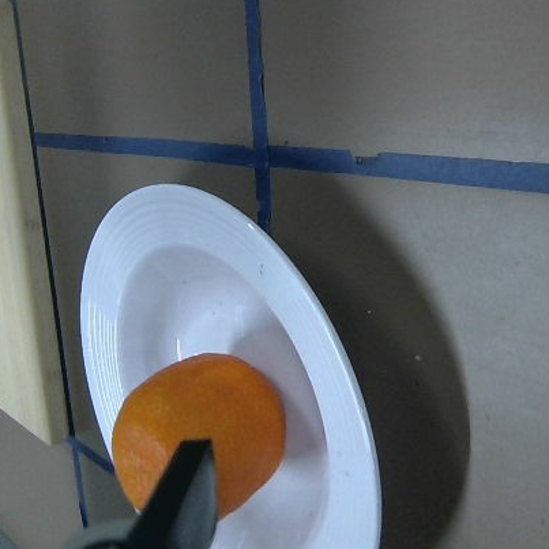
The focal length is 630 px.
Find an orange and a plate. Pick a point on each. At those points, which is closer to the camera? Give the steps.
Orange: at (210, 395), depth ≈ 27.6 cm
Plate: at (185, 279), depth ≈ 32.0 cm
Depths: 27.6 < 32.0
Closer to the camera: orange
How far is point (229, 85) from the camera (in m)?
0.297
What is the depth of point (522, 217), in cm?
21.5
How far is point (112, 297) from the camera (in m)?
0.346
